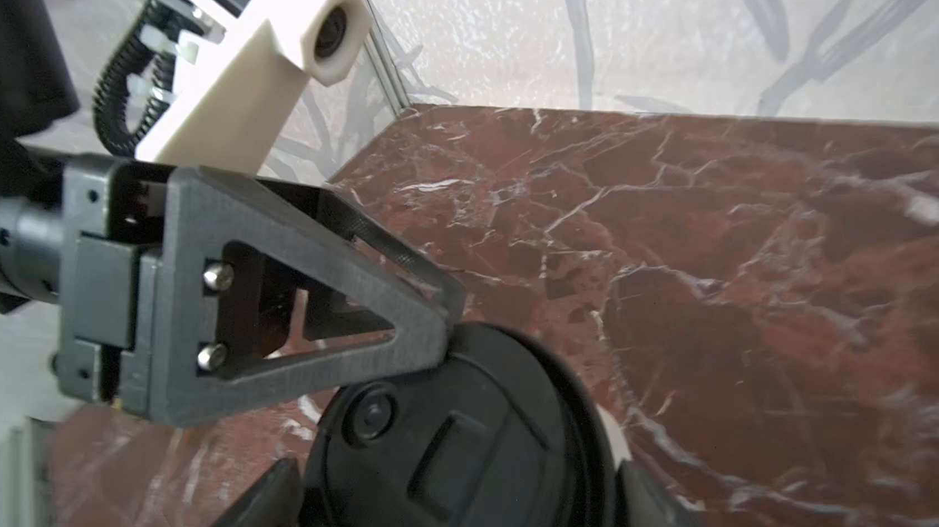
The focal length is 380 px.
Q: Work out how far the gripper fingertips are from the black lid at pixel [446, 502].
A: Close to 0.8 cm.
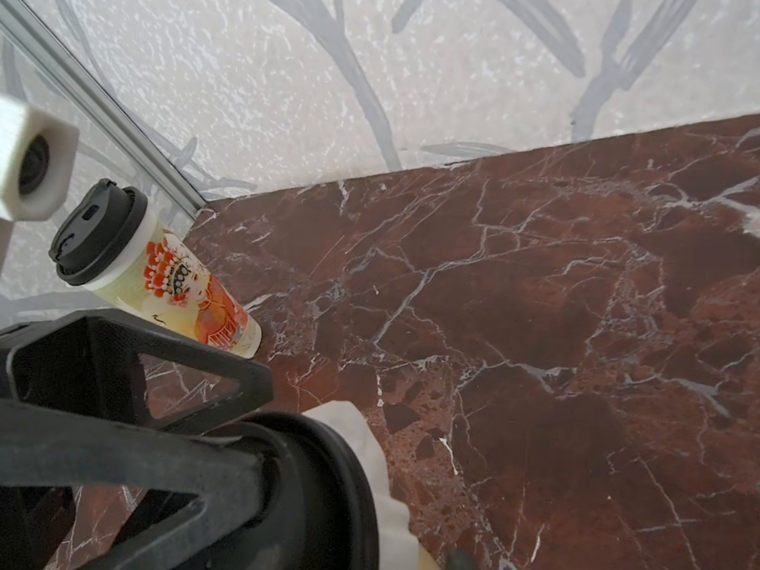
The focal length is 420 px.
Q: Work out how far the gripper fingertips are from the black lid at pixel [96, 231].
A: Close to 31.4 cm.
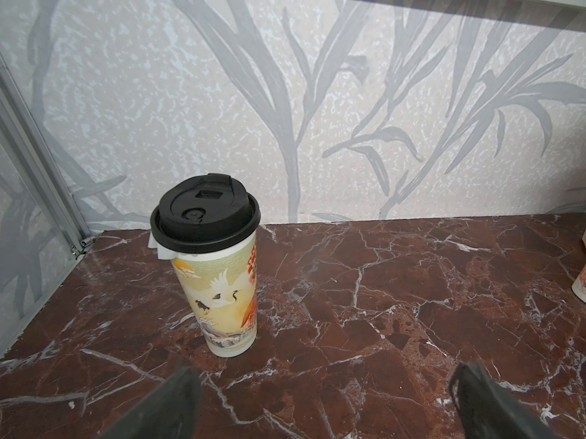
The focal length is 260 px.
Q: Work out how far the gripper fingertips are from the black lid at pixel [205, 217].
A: Close to 16.4 cm.
